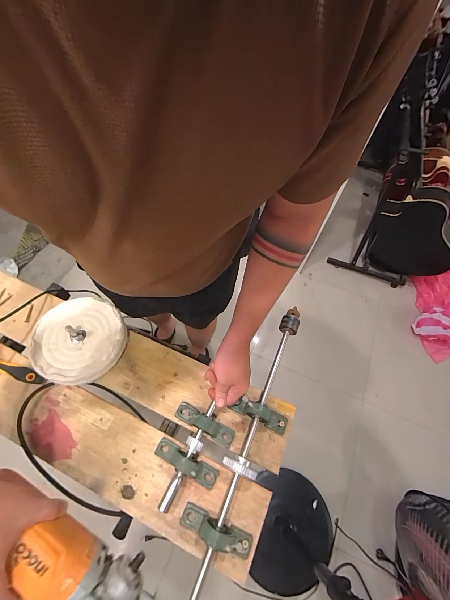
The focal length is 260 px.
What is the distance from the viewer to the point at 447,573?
1.550ft

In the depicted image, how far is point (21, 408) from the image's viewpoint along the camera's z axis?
1.655 feet

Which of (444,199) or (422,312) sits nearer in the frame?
(444,199)

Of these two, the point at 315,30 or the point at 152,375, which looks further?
the point at 152,375

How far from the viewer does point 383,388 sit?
4.368 ft

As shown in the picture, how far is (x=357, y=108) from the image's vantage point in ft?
0.672

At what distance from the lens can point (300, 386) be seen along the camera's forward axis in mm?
1424

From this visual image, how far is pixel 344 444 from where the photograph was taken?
1.215m

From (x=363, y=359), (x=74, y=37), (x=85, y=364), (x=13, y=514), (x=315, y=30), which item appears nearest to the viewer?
(x=74, y=37)

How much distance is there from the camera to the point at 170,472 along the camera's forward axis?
0.477 m

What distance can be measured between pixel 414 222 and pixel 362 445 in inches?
43.28

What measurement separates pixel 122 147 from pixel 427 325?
1770 mm

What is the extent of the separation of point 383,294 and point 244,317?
1.474 meters

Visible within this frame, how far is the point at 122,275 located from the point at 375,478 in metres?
1.361

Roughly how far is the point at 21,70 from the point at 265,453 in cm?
58.9

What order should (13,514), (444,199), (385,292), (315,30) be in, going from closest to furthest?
(315,30) → (13,514) → (444,199) → (385,292)

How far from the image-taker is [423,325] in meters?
1.421

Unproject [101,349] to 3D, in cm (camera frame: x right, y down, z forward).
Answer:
(-26.1, 10.5, 54.3)

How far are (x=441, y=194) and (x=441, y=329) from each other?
28.81 inches

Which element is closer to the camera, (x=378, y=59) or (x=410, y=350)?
(x=378, y=59)

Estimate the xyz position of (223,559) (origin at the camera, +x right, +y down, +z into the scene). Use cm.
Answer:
(-0.3, 42.9, 42.5)

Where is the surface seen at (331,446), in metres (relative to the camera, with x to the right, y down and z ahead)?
(0.502, 0.690, 1.216)

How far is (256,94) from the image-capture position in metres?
0.180
